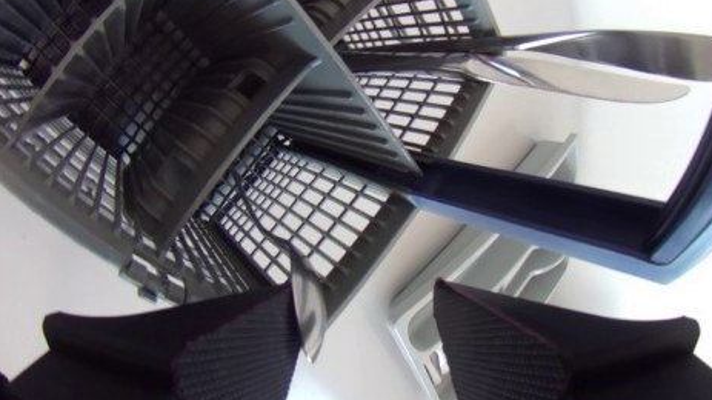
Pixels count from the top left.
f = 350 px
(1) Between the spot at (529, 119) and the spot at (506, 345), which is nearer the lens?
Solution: the spot at (506, 345)
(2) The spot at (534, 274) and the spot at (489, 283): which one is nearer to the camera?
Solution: the spot at (489, 283)
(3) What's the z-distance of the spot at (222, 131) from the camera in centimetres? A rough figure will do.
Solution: 10 centimetres
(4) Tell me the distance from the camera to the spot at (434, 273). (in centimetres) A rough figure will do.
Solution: 32 centimetres
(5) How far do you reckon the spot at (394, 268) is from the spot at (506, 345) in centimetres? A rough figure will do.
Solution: 25 centimetres
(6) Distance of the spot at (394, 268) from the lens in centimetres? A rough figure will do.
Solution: 32 centimetres
